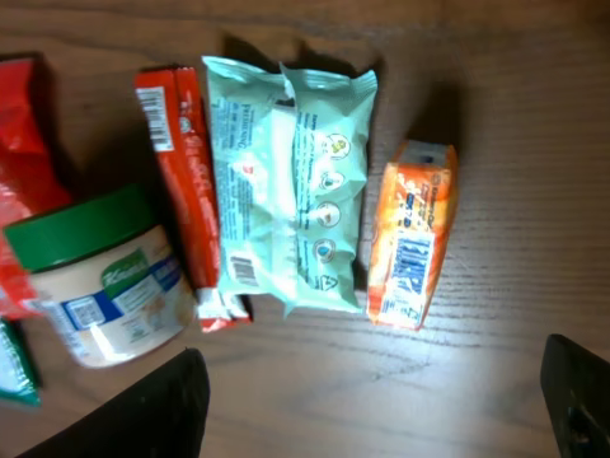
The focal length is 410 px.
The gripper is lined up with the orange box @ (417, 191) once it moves 2.0 centimetres to the right and 1.8 centimetres up.
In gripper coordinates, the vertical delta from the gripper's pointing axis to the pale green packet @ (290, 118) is 3.9 centimetres up.
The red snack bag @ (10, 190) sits 23.5 centimetres from the gripper's fingertips.
